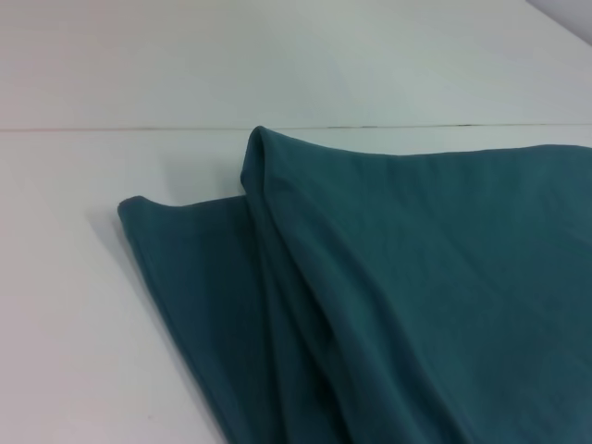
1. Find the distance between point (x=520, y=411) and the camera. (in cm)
26.7 cm
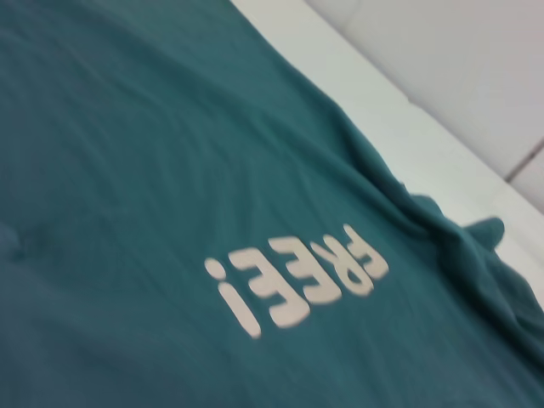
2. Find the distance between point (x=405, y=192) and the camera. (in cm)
46.2 cm
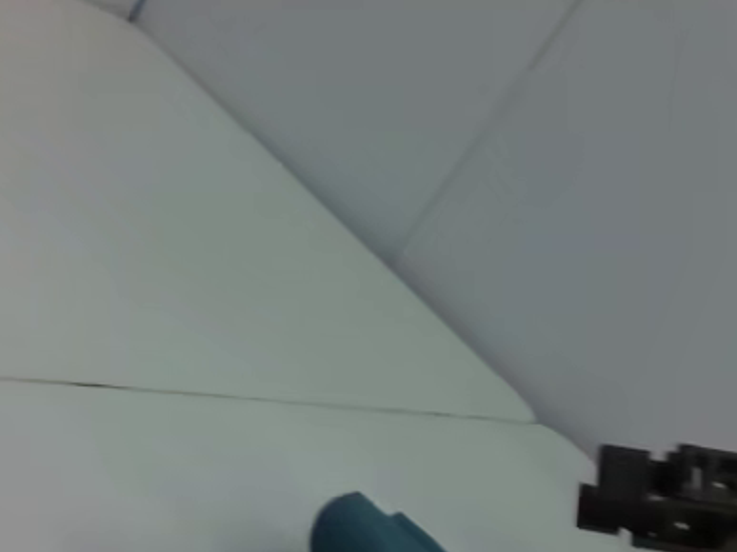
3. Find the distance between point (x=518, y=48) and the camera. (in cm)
93.2 cm
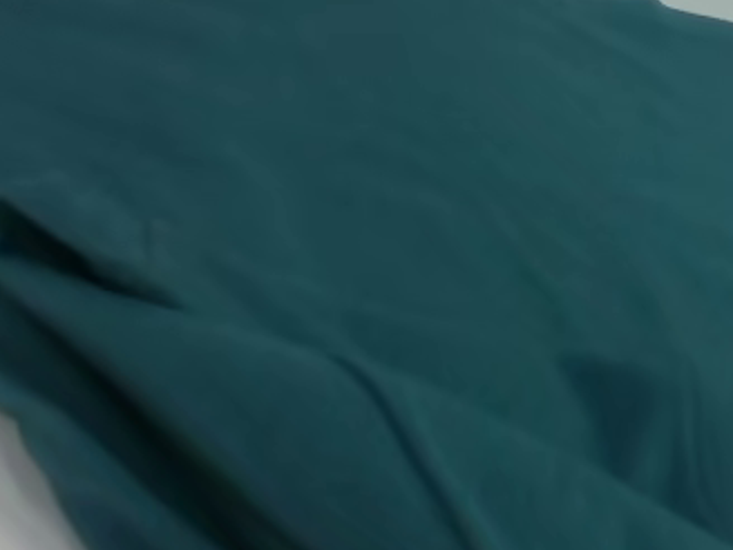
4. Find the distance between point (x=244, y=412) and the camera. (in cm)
26.4 cm
